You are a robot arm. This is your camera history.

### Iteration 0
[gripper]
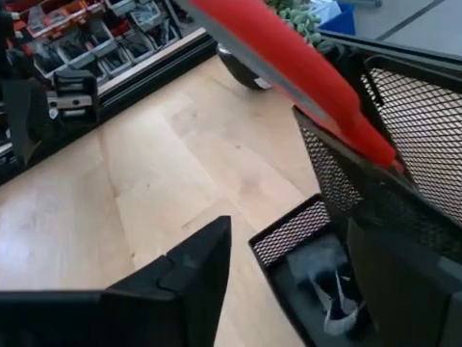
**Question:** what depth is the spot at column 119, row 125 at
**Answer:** Approximately 474 mm.


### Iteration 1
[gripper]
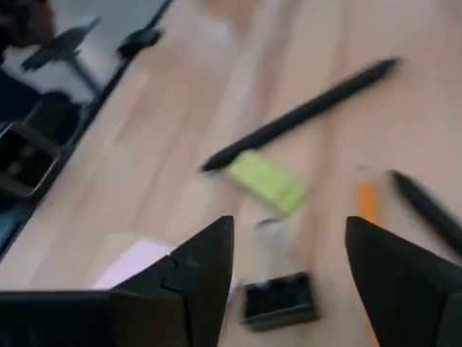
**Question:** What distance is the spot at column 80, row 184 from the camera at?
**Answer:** Approximately 262 mm.

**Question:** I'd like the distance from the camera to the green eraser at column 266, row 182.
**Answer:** Approximately 180 mm.

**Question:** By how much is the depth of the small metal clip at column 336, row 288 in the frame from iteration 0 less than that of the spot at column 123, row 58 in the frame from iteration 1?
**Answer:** 206 mm.

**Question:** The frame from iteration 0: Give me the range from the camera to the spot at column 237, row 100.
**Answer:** Approximately 391 mm.


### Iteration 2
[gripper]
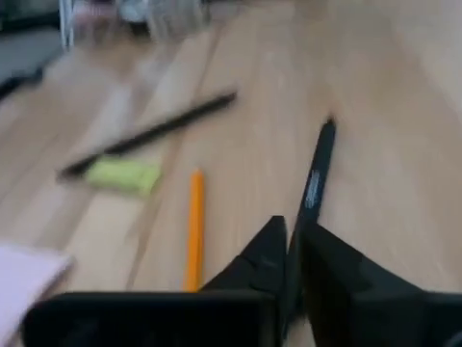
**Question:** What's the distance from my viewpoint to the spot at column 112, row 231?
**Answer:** Approximately 182 mm.

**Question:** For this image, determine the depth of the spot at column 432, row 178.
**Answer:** Approximately 157 mm.


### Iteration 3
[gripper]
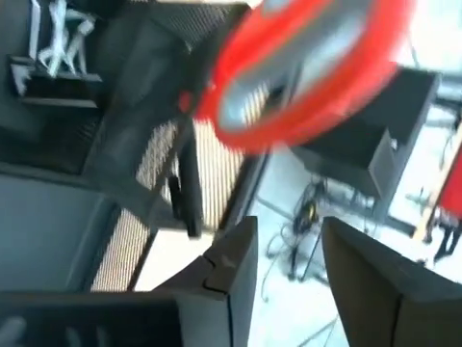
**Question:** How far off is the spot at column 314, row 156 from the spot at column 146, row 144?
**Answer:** Approximately 1660 mm.

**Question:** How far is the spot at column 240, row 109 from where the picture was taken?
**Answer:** Approximately 108 mm.

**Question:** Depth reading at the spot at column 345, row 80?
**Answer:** Approximately 64 mm.

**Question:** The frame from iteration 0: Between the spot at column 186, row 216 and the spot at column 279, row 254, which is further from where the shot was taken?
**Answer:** The spot at column 186, row 216.

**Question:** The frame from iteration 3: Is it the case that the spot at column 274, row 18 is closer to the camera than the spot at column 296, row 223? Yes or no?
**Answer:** Yes.

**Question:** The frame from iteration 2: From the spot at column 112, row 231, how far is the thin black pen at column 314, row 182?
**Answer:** Approximately 117 mm.

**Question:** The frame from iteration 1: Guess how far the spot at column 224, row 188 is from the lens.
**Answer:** Approximately 197 mm.

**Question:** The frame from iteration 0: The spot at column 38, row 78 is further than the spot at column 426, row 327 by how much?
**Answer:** Approximately 241 mm.

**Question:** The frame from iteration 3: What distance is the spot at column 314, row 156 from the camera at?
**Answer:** Approximately 1739 mm.

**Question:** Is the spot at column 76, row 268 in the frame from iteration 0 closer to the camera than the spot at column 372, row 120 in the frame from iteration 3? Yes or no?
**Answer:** Yes.

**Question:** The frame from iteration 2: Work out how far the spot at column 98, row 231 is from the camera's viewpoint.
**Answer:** Approximately 184 mm.

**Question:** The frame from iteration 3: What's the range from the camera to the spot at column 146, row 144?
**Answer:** Approximately 164 mm.

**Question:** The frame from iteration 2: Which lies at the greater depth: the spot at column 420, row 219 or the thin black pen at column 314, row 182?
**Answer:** The thin black pen at column 314, row 182.

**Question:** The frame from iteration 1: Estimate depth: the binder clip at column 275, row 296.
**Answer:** Approximately 137 mm.

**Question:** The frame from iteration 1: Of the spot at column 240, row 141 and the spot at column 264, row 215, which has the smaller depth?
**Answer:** The spot at column 264, row 215.

